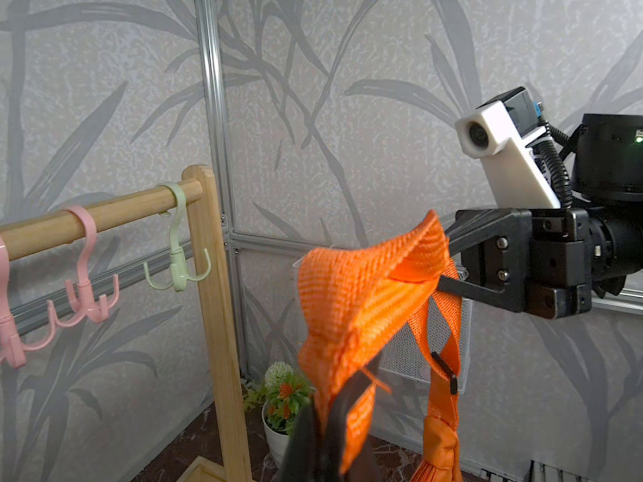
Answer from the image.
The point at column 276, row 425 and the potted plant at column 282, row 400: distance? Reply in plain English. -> Straight line: 2.1 inches.
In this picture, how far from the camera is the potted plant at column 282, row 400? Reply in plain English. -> Roughly 27.5 inches.
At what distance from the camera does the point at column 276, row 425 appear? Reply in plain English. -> Roughly 28.2 inches.
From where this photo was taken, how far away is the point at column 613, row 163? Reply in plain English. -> About 10.3 inches from the camera.
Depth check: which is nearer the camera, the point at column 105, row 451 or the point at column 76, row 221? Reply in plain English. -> The point at column 76, row 221 is the nearer one.
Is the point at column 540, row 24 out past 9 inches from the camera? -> Yes.
